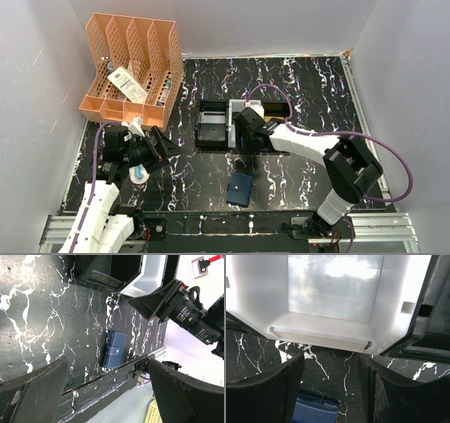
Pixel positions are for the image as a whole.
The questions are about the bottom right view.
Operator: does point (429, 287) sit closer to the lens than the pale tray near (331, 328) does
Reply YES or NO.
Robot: YES
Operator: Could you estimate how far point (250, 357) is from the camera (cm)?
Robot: 19.8
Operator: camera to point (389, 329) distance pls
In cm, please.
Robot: 9.2
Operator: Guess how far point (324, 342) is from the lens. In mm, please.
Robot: 132
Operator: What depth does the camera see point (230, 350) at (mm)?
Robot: 197
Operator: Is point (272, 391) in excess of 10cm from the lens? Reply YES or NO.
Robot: NO
